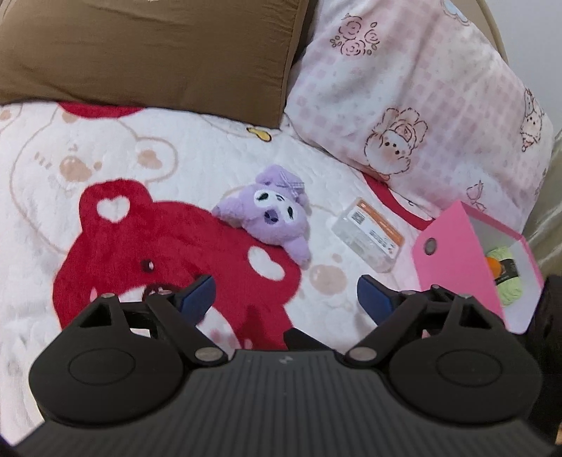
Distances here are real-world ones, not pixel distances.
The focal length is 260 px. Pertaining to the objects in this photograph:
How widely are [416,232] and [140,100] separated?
1.549ft

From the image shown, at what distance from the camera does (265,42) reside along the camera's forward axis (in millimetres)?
307

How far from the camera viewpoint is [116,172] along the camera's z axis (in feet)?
0.812

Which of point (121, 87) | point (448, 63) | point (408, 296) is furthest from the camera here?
point (448, 63)

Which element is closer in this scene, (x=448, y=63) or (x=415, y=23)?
(x=415, y=23)

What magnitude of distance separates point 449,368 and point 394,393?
17 mm

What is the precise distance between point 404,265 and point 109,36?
531 mm

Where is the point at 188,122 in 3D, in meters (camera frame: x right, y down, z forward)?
(-0.130, -0.129, 0.328)

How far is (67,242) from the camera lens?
0.595 ft

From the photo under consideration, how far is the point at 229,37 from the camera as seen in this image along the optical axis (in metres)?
0.288

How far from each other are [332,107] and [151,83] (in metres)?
0.268

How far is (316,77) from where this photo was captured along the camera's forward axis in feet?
1.183

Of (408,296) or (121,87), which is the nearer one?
(408,296)

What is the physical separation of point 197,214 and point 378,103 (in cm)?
31.1

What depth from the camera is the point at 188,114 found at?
33.6cm

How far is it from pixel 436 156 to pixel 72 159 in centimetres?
54.4

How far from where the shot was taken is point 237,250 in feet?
0.839

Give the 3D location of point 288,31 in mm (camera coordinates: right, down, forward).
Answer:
(6, -265, 310)

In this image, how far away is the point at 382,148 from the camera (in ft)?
1.303

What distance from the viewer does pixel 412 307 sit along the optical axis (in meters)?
0.082

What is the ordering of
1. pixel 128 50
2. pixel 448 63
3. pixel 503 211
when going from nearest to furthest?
pixel 128 50 → pixel 448 63 → pixel 503 211

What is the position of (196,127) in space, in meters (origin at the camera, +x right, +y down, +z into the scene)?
(-0.118, -0.122, 0.329)

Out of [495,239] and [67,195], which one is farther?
[495,239]
